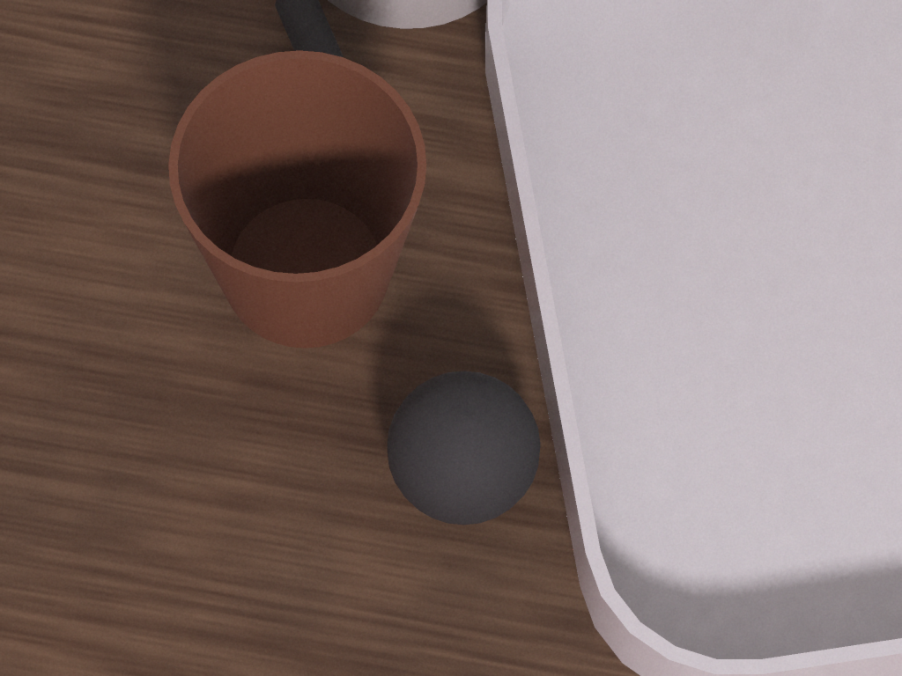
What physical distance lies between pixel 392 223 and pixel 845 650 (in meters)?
0.215

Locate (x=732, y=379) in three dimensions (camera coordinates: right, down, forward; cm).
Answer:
(9.9, 1.5, 102.7)

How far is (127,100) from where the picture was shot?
1070mm

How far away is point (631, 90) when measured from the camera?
42.16 inches

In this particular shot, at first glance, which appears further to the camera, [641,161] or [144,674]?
[641,161]

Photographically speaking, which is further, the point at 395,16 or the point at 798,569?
the point at 395,16

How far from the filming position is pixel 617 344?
1.031 meters

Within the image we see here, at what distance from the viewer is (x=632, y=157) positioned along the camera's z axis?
1.060 metres

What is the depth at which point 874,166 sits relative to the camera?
3.478 feet

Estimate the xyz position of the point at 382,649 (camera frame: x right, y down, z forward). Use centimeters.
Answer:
(-2.3, 10.6, 99.0)

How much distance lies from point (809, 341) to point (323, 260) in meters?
0.175

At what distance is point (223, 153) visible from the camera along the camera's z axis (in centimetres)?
100.4

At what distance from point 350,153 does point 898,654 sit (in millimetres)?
256

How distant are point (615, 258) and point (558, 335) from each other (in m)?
0.059

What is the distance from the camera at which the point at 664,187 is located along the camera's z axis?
105.5 cm

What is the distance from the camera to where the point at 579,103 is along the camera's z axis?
3.505ft
